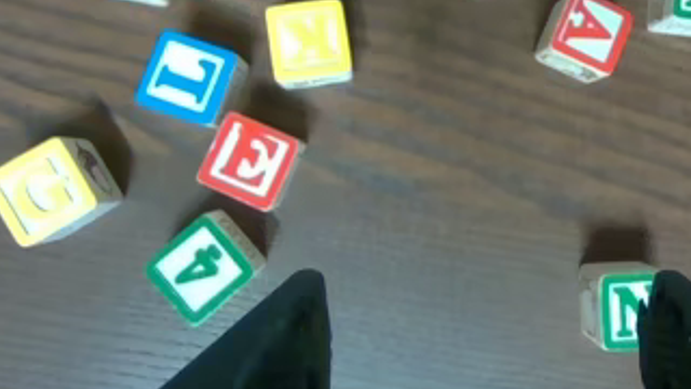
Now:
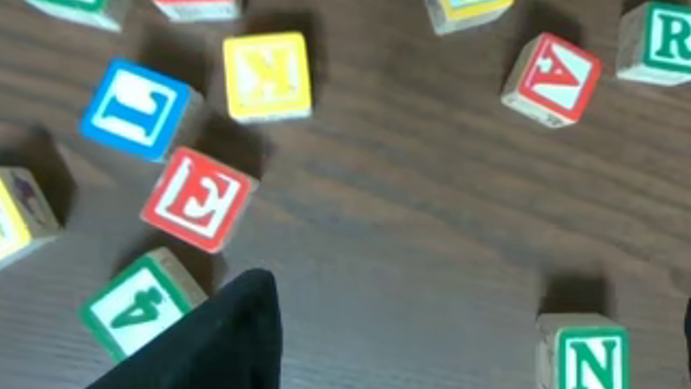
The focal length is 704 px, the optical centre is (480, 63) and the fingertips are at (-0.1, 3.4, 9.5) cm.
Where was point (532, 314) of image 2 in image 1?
[574, 263]
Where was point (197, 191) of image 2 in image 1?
[248, 153]
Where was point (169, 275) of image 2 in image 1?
[226, 234]
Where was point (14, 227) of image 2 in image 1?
[80, 193]
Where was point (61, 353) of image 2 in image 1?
[129, 311]
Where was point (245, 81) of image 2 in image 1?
[287, 46]
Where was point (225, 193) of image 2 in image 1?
[275, 154]
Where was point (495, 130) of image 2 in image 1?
[530, 87]
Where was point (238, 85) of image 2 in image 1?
[282, 51]
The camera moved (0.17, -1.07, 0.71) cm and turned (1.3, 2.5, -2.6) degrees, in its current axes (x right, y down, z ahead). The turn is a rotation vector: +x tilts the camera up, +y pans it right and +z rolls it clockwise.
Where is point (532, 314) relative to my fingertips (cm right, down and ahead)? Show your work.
In image 1: (574, 263)
Lens distortion: small
Corrected for the turn = (574, 263) rotated by (-1.3, -2.5, 2.6) degrees = (534, 283)
Disparity in y = 283 - 314 = -31 px
Pixels from centre = 283 - 63 = 220 px
Depth = (focal length * move down - pixels from centre * move ahead) / disparity = (704 * (-1.07) - 220 * 0.71) / (-31) = (-753.28 - 156.2) / (-31) = -909.48 / (-31) = 29.3 cm
Right of the camera = (x - centre x) * depth / focal length = (532 - 480) * 29.3 / 704 = 2.2 cm
Down from the camera = (y - centre y) * depth / focal length = (314 - 63) * 29.3 / 704 = 10.4 cm
Offset = (right, down, depth) - fingertips = (2.2, 10.4, 29.3) - (-0.1, 3.4, 9.5) = (2.3, 7.0, 19.8) cm
Between the fingers? no
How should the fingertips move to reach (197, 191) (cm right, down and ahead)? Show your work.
In image 1: (248, 153)
Lens distortion: small
Corrected for the turn = (248, 153) rotated by (-1.3, -2.5, 2.6) degrees = (208, 159)
Disparity in y = 159 - 191 = -32 px
Pixels from centre = 159 - 63 = 96 px
Depth = (focal length * move down - pixels from centre * move ahead) / disparity = (704 * (-1.07) - 96 * 0.71) / (-32) = (-753.28 - 68.16) / (-32) = -821.44 / (-32) = 25.7 cm
Right of the camera = (x - centre x) * depth / focal length = (197 - 480) * 25.7 / 704 = -10.3 cm
Down from the camera = (y - centre y) * depth / focal length = (191 - 63) * 25.7 / 704 = 4.7 cm
Offset = (right, down, depth) - fingertips = (-10.3, 4.7, 25.7) - (-0.1, 3.4, 9.5) = (-10.2, 1.3, 16.2) cm
Between the fingers? no
